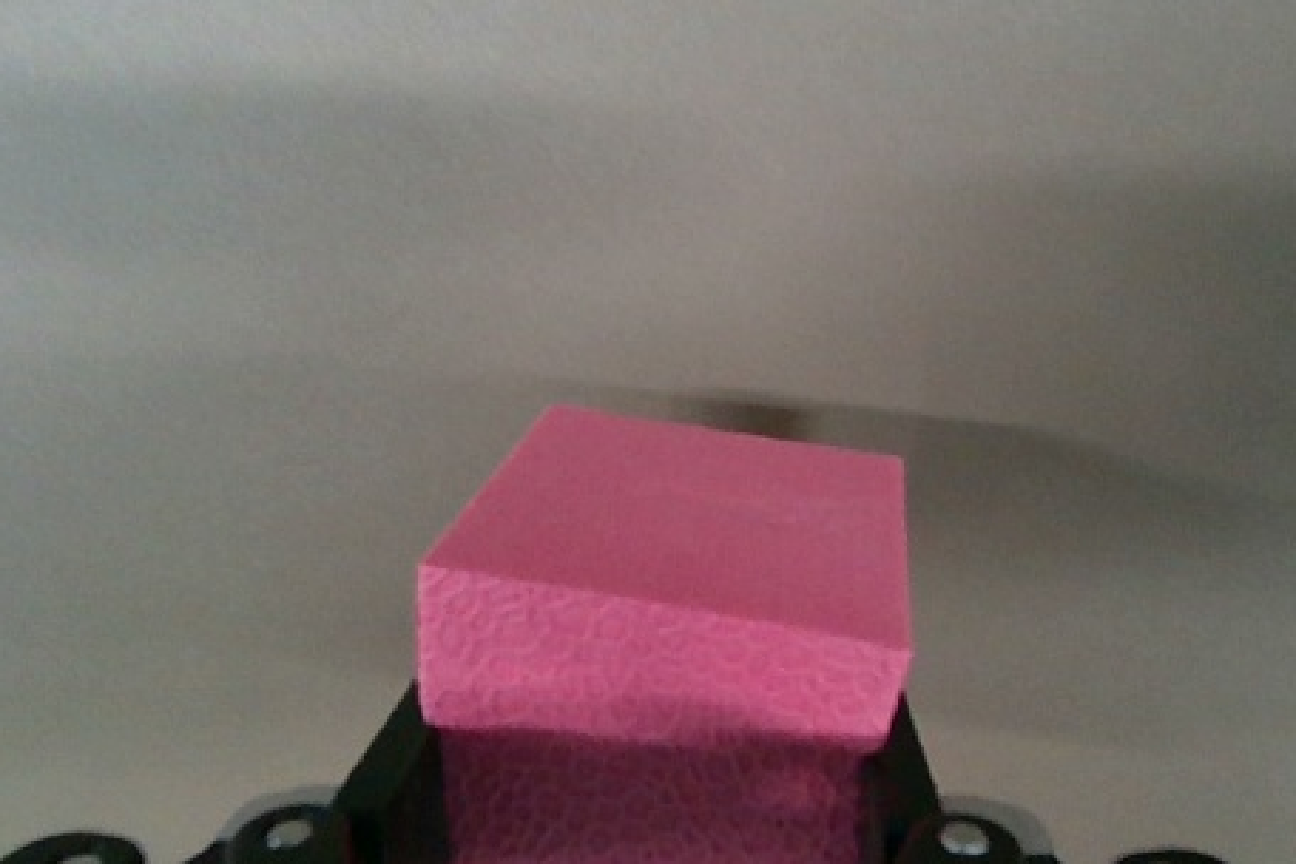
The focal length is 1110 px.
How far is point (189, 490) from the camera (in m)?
0.236
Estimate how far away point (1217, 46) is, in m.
0.196
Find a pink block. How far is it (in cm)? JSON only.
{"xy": [669, 626], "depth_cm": 12.9}
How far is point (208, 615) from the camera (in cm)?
24.5
